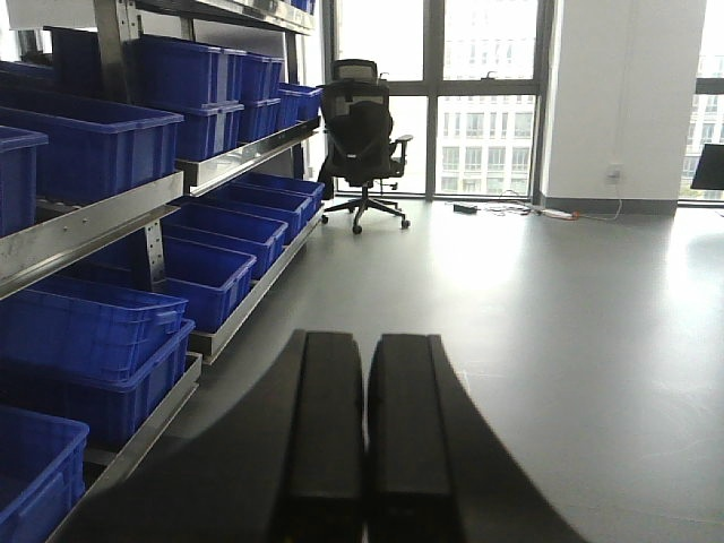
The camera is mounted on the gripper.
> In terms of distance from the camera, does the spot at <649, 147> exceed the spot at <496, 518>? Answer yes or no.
Yes.
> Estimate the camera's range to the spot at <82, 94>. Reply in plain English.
Maybe 159.3 centimeters.
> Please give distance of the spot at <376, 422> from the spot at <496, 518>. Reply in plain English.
Best guess: 2.6 centimeters.
